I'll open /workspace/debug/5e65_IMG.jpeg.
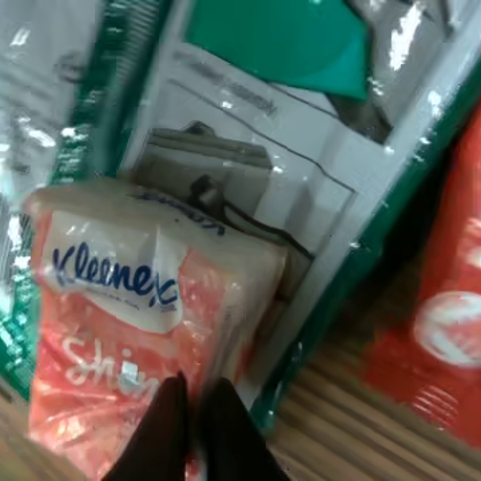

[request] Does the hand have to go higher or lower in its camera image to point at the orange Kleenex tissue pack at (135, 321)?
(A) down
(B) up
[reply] (B)
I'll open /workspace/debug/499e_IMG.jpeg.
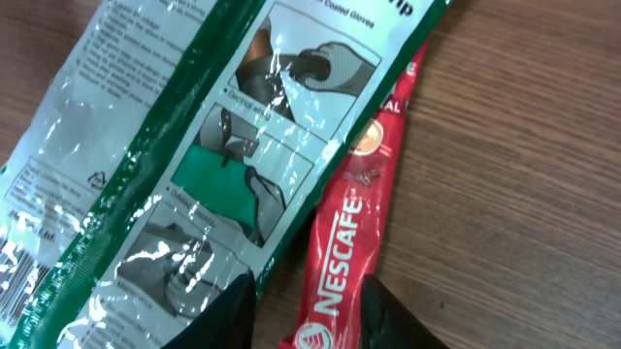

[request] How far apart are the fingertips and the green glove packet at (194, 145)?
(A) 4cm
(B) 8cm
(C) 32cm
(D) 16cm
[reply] (B)
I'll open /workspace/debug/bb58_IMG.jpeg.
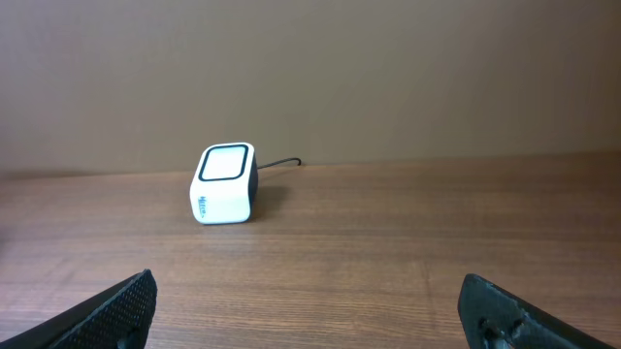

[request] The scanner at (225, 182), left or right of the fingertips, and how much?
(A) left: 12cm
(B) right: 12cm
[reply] (A)
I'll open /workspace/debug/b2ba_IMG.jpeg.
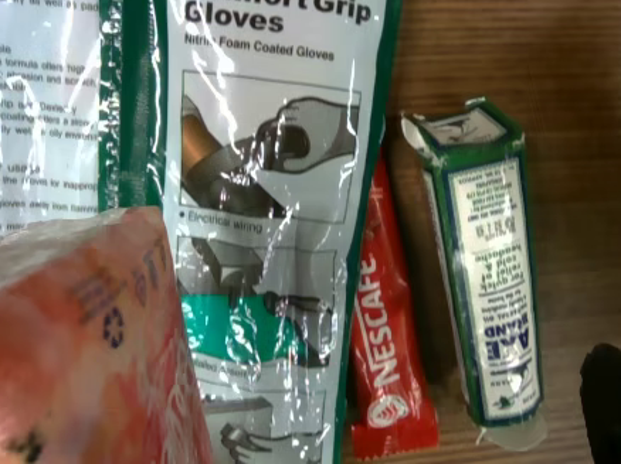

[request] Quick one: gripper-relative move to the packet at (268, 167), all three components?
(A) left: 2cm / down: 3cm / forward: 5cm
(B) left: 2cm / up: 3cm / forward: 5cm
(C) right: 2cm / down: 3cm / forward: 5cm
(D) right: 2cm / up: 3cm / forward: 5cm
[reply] (B)
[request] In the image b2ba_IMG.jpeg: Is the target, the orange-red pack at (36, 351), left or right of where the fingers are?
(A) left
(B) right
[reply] (A)
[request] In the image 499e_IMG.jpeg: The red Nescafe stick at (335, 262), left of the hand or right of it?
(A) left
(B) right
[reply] (B)
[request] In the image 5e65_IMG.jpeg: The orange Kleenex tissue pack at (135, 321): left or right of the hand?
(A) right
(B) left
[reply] (B)
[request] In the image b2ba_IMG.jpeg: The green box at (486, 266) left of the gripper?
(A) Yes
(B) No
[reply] (B)
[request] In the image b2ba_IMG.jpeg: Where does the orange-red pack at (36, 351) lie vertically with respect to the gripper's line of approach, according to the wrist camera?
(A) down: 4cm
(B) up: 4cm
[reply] (B)
